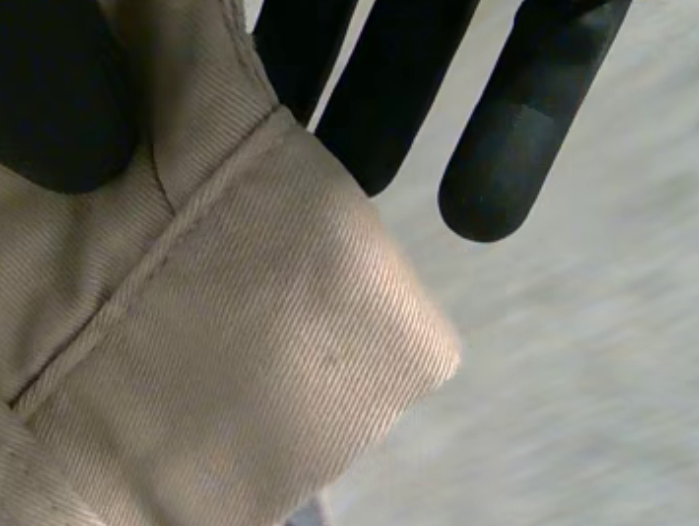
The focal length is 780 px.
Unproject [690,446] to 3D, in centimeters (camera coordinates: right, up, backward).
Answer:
(21.1, -11.4, -52.3)

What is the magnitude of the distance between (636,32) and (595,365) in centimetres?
22.6

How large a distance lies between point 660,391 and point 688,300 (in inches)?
2.39

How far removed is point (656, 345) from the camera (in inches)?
20.89

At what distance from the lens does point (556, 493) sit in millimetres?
536

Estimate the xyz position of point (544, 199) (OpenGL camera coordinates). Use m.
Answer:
(0.131, 0.044, -0.548)

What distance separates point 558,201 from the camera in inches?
21.54

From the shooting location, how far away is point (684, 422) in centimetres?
52.5

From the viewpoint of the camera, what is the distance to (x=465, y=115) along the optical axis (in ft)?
1.842

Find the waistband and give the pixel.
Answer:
(213,264)

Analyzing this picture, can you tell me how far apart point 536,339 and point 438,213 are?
0.108m

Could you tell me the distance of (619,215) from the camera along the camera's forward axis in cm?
54.0

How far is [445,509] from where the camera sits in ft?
1.801

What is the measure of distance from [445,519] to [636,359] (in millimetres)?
165

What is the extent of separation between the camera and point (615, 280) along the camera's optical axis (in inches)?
21.15
